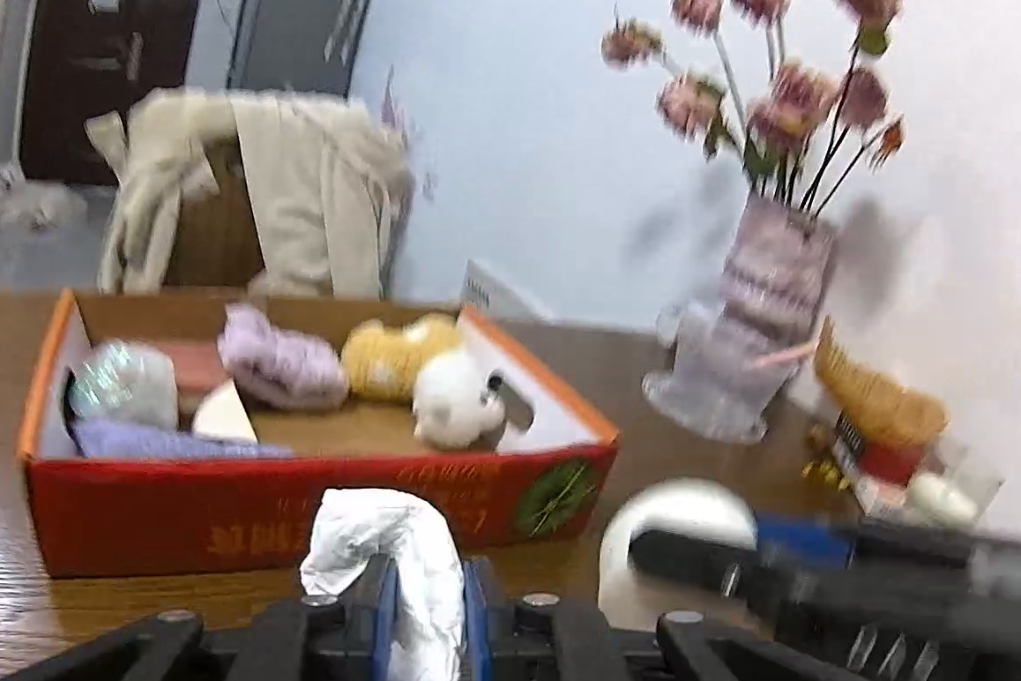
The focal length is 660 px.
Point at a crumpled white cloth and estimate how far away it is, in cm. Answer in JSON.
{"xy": [395, 546], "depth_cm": 14.7}
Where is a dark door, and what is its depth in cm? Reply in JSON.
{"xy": [109, 25], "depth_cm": 350.8}
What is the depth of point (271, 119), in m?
1.054
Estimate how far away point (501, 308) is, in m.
1.514
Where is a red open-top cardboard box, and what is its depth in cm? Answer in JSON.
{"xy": [294, 501], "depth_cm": 30.9}
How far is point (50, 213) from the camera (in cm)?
320.3
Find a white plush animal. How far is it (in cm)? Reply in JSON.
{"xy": [458, 404], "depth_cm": 45.6}
